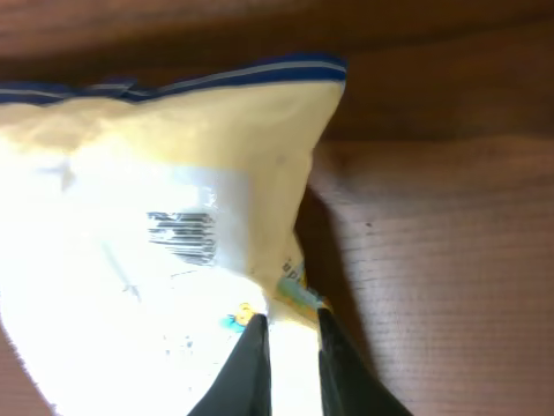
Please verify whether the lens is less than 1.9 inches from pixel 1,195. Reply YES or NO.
NO
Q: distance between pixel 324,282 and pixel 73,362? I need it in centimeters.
roughly 9.3 centimeters
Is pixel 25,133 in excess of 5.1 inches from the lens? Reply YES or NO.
NO
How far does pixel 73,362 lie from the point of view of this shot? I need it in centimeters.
roughly 13.1 centimeters
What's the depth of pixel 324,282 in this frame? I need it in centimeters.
roughly 14.1 centimeters
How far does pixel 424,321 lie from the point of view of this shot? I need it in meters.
roughly 0.139 meters
